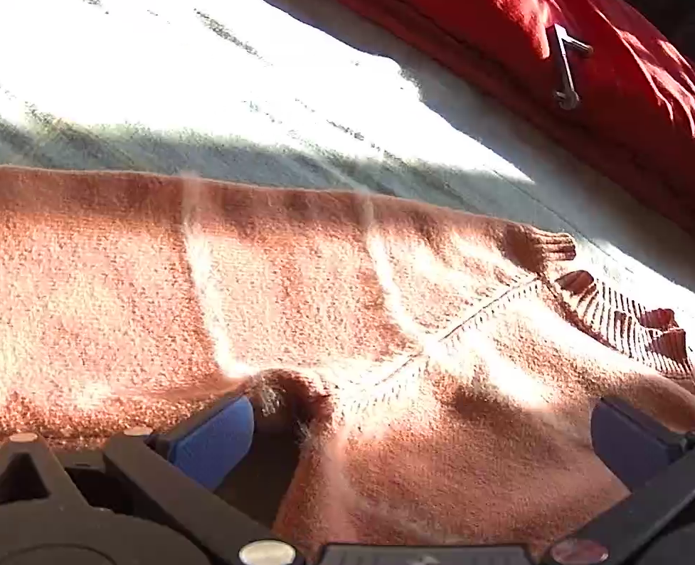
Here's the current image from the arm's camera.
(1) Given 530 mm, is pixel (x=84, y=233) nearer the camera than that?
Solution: Yep.
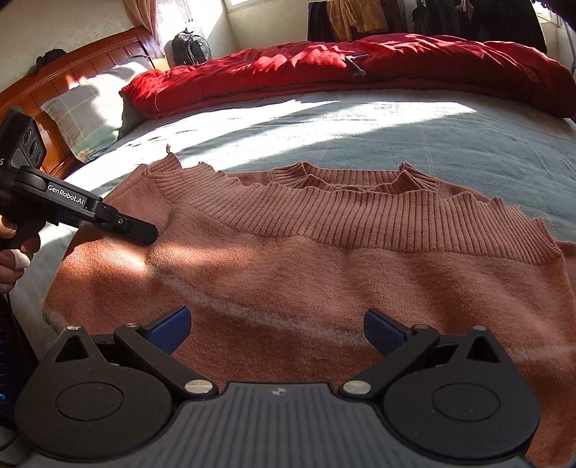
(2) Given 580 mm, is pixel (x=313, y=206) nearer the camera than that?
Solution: Yep.
